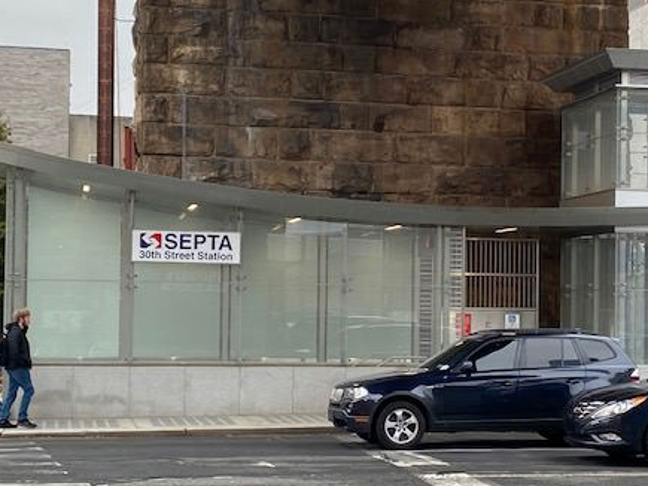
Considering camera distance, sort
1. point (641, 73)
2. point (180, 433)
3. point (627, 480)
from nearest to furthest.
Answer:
point (627, 480), point (180, 433), point (641, 73)

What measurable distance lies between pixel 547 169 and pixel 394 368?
5.94 metres

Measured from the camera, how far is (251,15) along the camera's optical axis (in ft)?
73.3

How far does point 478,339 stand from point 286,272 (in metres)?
5.13

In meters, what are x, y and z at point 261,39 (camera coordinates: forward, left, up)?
(22.36, 1.17, 3.80)

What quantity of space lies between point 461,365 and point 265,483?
461 centimetres

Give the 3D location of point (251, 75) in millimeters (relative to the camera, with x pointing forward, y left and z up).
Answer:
(22299, 1360, 3127)

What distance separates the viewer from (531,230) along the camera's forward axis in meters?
22.3

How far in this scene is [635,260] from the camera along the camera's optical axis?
2059 centimetres

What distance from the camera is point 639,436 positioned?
513 inches

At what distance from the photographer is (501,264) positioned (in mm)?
22421

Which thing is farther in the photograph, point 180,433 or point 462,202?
point 462,202

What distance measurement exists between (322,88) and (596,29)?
587cm

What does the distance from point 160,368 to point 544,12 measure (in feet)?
34.9

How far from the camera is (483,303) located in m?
22.1

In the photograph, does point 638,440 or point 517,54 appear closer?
point 638,440

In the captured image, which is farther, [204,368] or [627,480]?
[204,368]

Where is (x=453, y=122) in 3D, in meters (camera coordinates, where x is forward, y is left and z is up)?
(23.10, -2.52, 2.33)

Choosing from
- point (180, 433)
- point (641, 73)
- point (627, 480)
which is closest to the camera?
point (627, 480)

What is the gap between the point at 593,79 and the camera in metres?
21.8

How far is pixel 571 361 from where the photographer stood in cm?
1595

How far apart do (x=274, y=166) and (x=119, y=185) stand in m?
4.29

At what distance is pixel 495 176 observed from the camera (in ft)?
76.5
